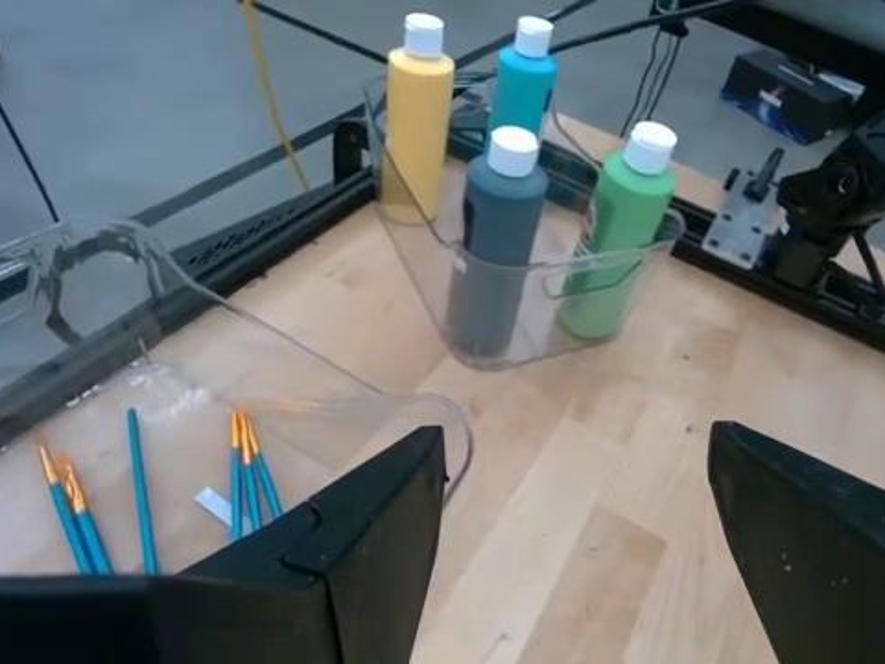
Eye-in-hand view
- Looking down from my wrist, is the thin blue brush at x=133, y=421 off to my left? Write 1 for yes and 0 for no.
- 1
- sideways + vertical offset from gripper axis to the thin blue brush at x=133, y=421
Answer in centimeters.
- 23.6cm to the left; 10.9cm down
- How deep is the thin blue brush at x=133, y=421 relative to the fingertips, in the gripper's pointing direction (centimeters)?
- 21.2cm
